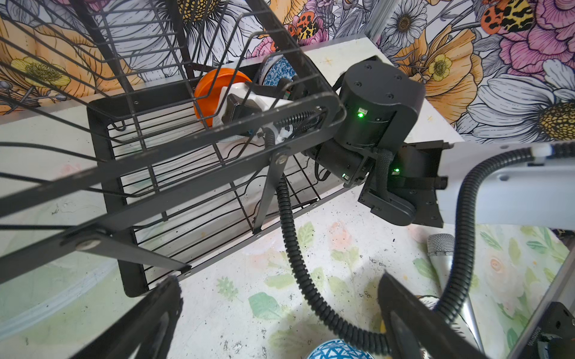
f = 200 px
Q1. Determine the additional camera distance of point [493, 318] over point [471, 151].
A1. Roughly 168 millimetres.

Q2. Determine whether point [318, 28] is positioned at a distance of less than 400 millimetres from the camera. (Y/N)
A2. N

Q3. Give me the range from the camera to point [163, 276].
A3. 280 millimetres from the camera.

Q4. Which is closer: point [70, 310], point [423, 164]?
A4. Point [423, 164].

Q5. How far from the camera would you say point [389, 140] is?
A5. 192 millimetres.

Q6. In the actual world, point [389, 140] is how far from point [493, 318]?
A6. Somewhere around 401 millimetres.

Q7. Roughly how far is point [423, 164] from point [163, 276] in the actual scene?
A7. The distance is about 344 millimetres.

